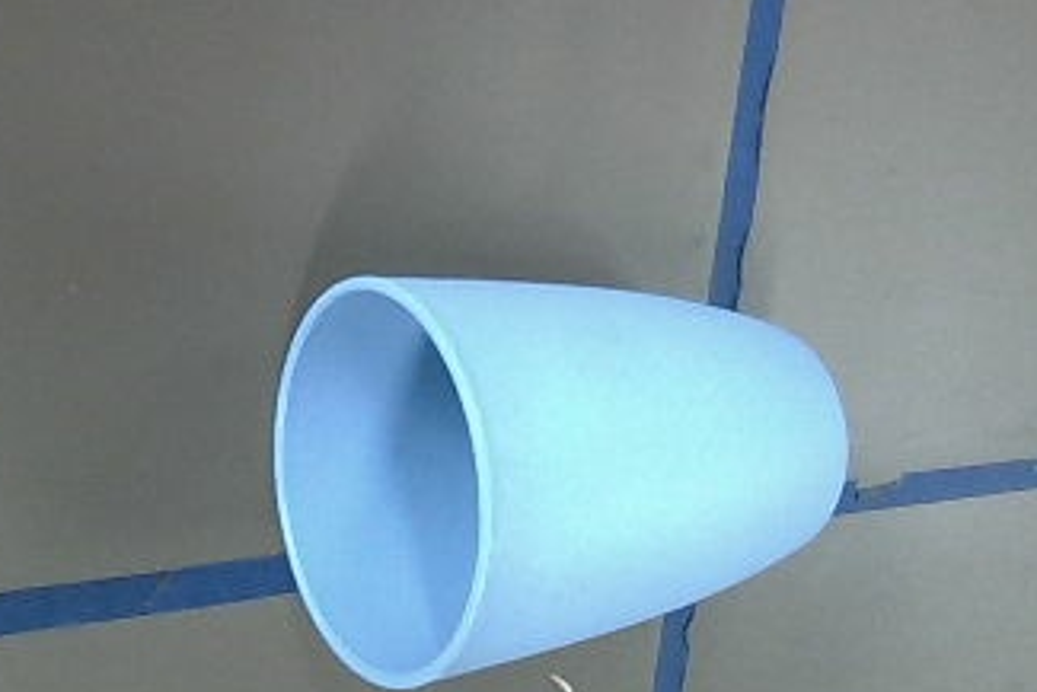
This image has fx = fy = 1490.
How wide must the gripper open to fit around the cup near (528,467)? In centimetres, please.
7.1 cm.

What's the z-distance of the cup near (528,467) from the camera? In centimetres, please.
26.4 cm.

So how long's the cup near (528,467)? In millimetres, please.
123 mm.

